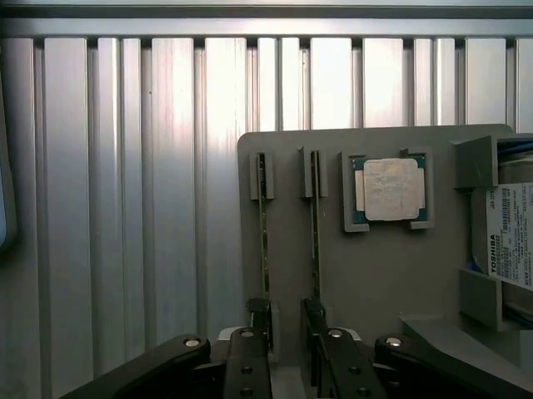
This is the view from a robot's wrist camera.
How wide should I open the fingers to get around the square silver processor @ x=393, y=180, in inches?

Roughly 1.9 inches

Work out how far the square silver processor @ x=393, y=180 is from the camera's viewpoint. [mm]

Roughly 229 millimeters

